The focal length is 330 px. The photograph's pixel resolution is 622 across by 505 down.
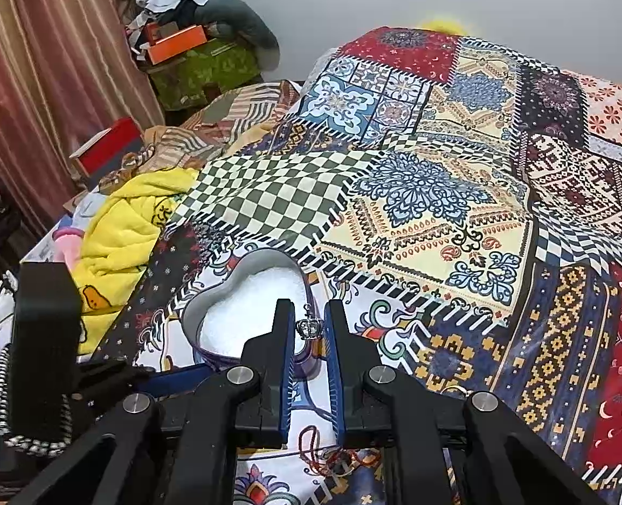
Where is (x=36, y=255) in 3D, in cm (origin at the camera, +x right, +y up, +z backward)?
(-82.9, -2.6, -75.9)

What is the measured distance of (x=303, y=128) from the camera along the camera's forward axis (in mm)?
537

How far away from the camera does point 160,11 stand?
117.1 centimetres

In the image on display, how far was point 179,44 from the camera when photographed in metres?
1.22

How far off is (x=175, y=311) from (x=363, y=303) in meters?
0.17

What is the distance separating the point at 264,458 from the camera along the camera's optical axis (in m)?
0.19

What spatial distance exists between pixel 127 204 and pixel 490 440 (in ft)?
1.92

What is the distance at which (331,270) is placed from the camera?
277mm

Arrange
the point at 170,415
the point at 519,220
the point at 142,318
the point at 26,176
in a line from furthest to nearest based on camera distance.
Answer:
the point at 26,176 > the point at 142,318 > the point at 519,220 > the point at 170,415

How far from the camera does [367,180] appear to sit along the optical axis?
307 mm

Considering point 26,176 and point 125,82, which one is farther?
point 125,82

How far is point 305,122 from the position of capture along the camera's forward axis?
53.6 cm

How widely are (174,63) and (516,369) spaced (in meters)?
1.69

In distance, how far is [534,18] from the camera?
2.677 ft

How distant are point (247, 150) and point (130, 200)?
0.736 ft

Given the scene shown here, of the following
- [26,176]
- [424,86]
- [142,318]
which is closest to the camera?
[142,318]

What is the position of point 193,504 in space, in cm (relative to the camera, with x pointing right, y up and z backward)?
(-2.0, -4.5, -4.3)

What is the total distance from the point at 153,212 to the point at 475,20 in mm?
1336

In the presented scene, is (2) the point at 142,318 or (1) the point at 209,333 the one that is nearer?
(1) the point at 209,333

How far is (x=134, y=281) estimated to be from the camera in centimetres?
45.1

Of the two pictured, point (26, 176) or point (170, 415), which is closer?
point (170, 415)

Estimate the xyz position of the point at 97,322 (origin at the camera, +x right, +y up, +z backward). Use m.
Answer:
(-0.319, -0.110, -0.419)

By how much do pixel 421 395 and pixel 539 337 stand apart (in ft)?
0.59
